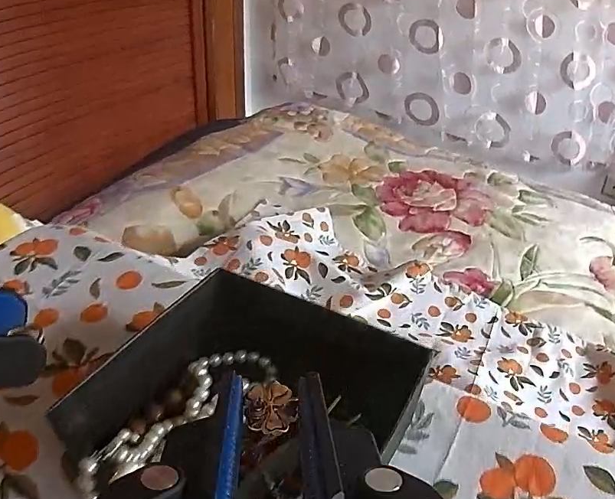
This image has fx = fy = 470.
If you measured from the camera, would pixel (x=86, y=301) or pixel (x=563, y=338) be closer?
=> Of pixel (x=563, y=338) and pixel (x=86, y=301), the one nearer the lens is pixel (x=86, y=301).
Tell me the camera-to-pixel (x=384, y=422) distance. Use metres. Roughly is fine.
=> Pixel (x=384, y=422) appears at a camera distance of 0.21 metres.
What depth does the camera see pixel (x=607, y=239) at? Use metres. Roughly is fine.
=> Pixel (x=607, y=239) appears at a camera distance of 0.94 metres.
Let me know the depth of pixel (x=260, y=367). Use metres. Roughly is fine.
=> Pixel (x=260, y=367) appears at a camera distance of 0.26 metres.
